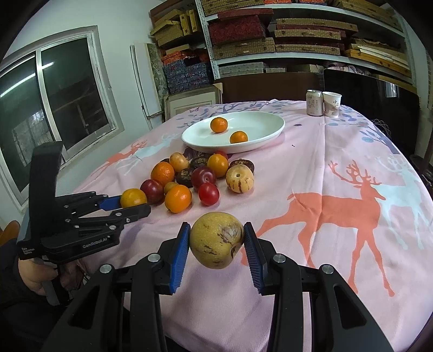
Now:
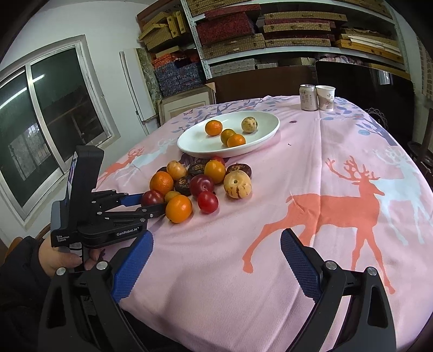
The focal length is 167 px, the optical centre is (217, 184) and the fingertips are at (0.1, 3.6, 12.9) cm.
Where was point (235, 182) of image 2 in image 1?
[238, 175]
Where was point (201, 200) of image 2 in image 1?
[202, 191]
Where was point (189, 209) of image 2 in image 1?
[188, 199]
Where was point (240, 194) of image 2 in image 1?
[242, 188]
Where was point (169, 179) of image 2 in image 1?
[171, 170]
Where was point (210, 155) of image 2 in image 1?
[214, 149]
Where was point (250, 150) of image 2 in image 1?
[254, 148]
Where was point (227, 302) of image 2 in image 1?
[222, 294]
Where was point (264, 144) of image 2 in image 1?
[268, 143]
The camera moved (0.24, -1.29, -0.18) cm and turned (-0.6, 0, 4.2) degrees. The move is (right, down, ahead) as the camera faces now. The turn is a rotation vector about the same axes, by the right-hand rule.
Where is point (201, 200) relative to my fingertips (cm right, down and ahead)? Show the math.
Same point in image 1: (202, 191)
Lens distortion: small
Corrected for the turn = (202, 191) rotated by (0.6, 0, -4.2) degrees = (202, 190)
Shift in y = 190 - 200 = -10 px
Pixels from centre = 190 - 184 = 6 px
Depth = (focal length × move down - pixels from centre × move ahead) / shift = (167 × (-1.29) - 6 × (-0.18)) / (-10) = (-215.43 - (-1.08)) / (-10) = -214.35 / (-10) = 21.4 cm
Right of the camera = (x - centre x) × depth / focal length = (201 - 217) × 21.4 / 167 = -2.1 cm
Down from the camera = (y - centre y) × depth / focal length = (200 - 184) × 21.4 / 167 = 2.1 cm
Offset = (right, down, depth) - fingertips = (-2.1, 2.1, 21.4) - (0.1, 3.6, 12.9) = (-2.2, -1.5, 8.5) cm
Between the fingers? no
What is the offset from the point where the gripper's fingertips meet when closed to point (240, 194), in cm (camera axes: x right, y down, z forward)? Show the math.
Same point in image 1: (242, 188)
Lens distortion: small
Corrected for the turn = (242, 188) rotated by (0.6, 0, -4.2) degrees = (242, 184)
Shift in y = 184 - 194 = -10 px
Pixels from centre = 184 - 184 = 0 px
Depth = (focal length × move down - pixels from centre × move ahead) / shift = (167 × (-1.29) - 0 × (-0.18)) / (-10) = (-215.43 - 0) / (-10) = -215.43 / (-10) = 21.5 cm
Right of the camera = (x - centre x) × depth / focal length = (240 - 217) × 21.5 / 167 = 3.0 cm
Down from the camera = (y - centre y) × depth / focal length = (194 - 184) × 21.5 / 167 = 1.3 cm
Offset = (right, down, depth) - fingertips = (3.0, 1.3, 21.5) - (0.1, 3.6, 12.9) = (2.9, -2.3, 8.6) cm
Between the fingers? no
